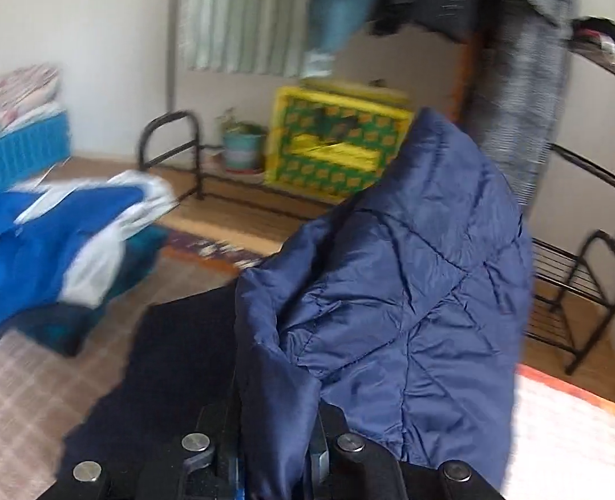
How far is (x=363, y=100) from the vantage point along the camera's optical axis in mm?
792

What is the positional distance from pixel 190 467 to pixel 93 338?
1.191ft

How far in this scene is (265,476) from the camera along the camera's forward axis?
7.2 centimetres

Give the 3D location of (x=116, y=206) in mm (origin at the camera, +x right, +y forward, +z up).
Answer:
(-224, 372, 56)

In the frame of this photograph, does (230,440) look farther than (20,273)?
No

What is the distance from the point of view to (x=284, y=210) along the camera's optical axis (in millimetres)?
1269

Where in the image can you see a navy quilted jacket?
[405, 297]

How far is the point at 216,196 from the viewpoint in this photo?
4.318 ft

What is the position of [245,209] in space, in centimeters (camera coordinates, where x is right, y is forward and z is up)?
(-22.1, 125.6, 14.9)

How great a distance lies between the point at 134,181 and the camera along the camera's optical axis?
0.449 meters

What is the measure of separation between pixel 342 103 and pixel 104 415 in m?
0.776

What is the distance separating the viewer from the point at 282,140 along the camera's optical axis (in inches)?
34.41

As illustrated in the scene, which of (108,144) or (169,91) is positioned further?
(108,144)

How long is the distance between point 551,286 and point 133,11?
82.75 inches

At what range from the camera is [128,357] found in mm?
313

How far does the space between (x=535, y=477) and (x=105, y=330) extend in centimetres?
52.2

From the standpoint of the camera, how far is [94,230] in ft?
1.091

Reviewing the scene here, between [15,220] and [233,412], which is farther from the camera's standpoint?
[15,220]
